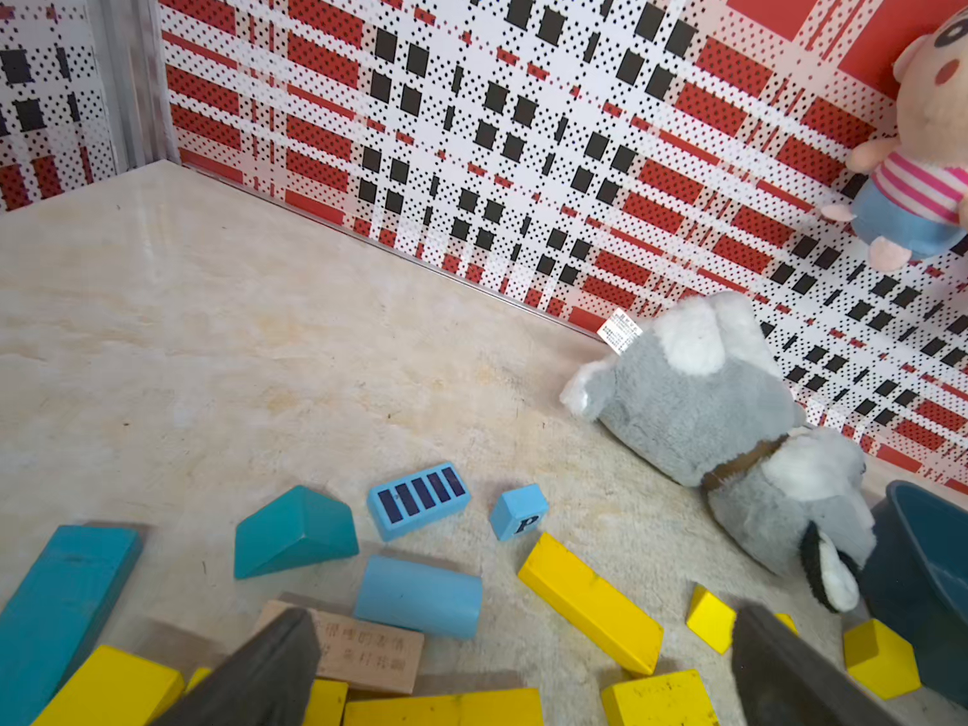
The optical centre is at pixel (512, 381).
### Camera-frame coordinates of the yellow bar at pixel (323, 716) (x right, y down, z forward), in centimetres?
[-8.2, 12.9, 18.0]

